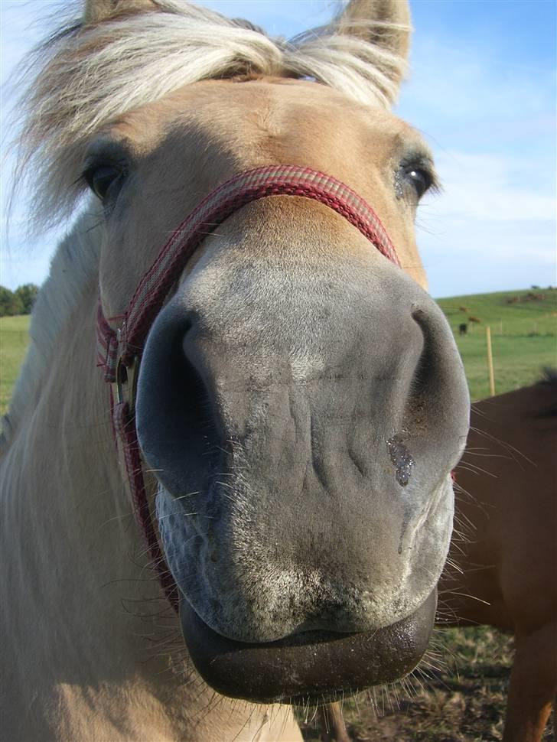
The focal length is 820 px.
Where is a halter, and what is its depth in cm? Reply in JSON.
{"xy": [161, 284], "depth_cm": 53.1}
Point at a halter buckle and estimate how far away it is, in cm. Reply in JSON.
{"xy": [126, 382], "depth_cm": 57.8}
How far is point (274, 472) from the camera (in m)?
0.42
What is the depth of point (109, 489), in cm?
64.1
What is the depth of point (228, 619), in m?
0.43
